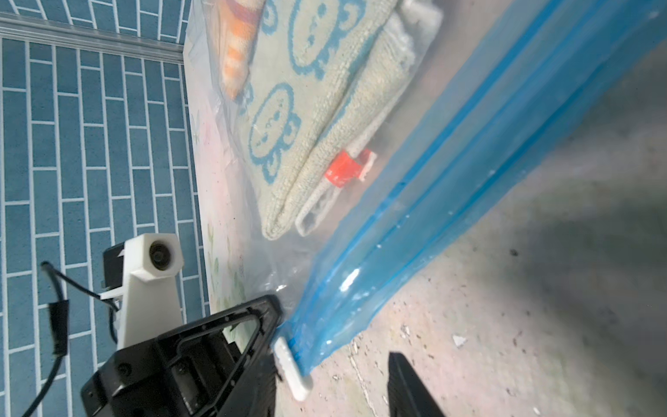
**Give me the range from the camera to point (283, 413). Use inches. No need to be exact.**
12

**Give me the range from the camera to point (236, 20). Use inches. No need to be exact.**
10

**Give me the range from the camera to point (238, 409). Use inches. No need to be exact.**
3

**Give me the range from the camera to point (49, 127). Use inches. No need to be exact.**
23

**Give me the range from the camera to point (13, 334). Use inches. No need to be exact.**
20

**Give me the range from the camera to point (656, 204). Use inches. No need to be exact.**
3

